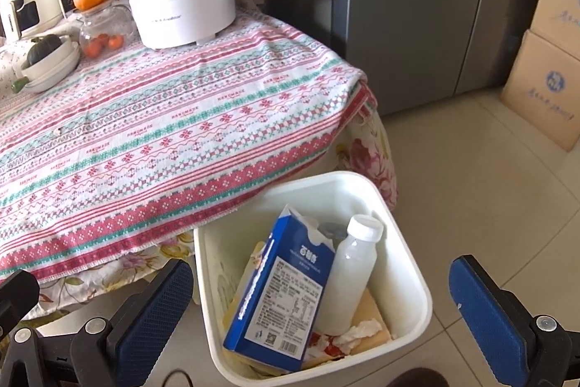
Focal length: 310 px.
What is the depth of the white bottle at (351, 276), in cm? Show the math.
Real size: about 4.7 cm
Edge pixels: (331, 269), (367, 282)
Apparent size = sqrt((367 - 331)^2 + (282 - 269)^2) = 38 px
Depth = focal length * real size / apparent size = 310 * 4.7 / 38 = 38.3 cm
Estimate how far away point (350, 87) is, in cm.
40.4
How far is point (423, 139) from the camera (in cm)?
83.7
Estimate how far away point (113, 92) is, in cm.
45.1
